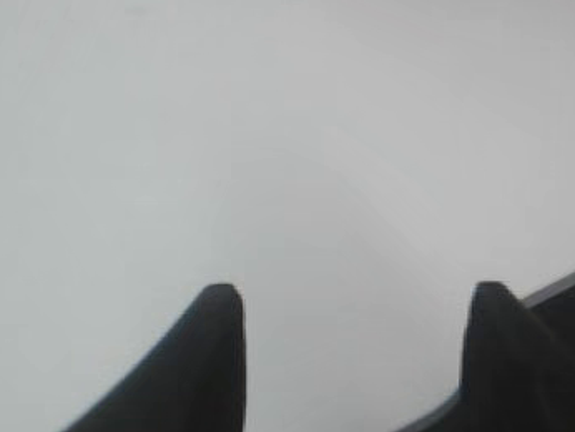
(1) If I'm looking through this camera, how far away is the spot at (176, 95)?
Solution: About 45.3 centimetres
(2) What distance is the spot at (4, 87) from the camera at?
Solution: About 47.6 centimetres
(3) Camera distance of the spot at (221, 196)?
Solution: About 41.4 centimetres
(4) How far does the camera sit from the spot at (399, 39)?
Solution: About 44.9 centimetres
(5) From the camera, how far is the spot at (437, 258)?
Solution: About 37.8 centimetres
(6) How far away does the spot at (376, 250) sit from the point where this was shot?
Solution: About 38.6 centimetres
(7) In this picture, how far from the camera is the spot at (559, 63)?
Solution: About 42.4 centimetres
